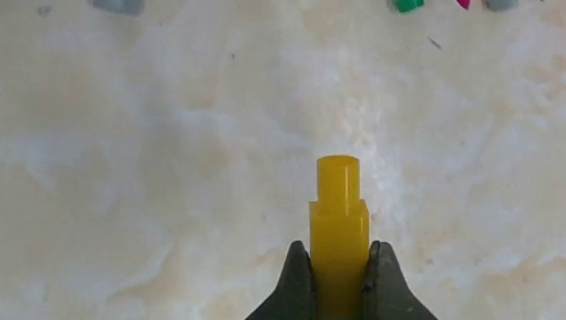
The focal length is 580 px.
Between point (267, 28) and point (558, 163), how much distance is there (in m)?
0.13

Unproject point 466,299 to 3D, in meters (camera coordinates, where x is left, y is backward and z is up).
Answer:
(-0.077, -0.234, -0.058)

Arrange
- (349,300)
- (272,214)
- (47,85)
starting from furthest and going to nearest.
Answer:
(272,214) > (47,85) > (349,300)

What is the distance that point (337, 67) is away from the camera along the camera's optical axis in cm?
20.4

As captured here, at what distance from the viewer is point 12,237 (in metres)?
0.19

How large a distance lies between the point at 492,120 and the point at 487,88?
0.01 metres

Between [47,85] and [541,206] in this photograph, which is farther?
[541,206]

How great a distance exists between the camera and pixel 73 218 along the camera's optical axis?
0.19 m

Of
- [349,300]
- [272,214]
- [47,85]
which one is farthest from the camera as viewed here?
[272,214]

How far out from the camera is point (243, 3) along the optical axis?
0.634 feet

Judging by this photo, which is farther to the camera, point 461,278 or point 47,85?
point 461,278

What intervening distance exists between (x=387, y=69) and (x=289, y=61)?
1.43 inches

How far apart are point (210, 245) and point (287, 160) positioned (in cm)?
4.0

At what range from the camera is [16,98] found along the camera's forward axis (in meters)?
0.18

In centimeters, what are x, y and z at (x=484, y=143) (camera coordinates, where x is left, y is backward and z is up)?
(-8.0, -22.3, 0.7)

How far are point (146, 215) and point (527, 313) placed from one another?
16.6cm

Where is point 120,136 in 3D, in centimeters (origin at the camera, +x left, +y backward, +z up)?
(5.1, -19.2, 0.7)

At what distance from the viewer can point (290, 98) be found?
0.20 meters

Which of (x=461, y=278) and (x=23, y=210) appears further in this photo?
(x=461, y=278)

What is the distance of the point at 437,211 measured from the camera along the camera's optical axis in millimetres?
224

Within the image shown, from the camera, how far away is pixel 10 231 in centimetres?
18.9

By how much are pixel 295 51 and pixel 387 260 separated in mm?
97

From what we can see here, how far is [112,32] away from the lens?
18.6 cm
